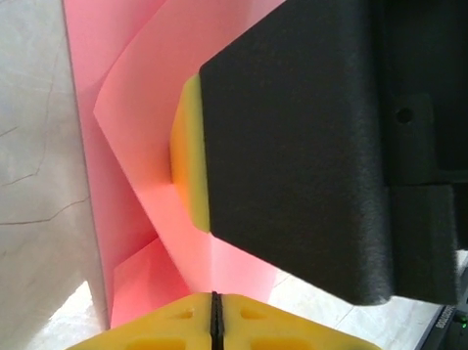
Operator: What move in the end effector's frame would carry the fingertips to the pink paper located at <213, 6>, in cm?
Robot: 0.1 cm left, 6.5 cm up and 7.5 cm forward
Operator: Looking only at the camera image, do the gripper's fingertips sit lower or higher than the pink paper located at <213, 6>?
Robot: lower
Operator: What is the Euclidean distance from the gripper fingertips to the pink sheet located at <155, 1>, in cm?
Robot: roughly 9.1 cm
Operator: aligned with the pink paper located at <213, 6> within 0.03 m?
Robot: no
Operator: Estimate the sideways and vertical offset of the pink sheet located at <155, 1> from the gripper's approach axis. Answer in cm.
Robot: 1.8 cm left and 6.7 cm up
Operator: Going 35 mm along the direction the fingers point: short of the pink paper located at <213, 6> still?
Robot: yes
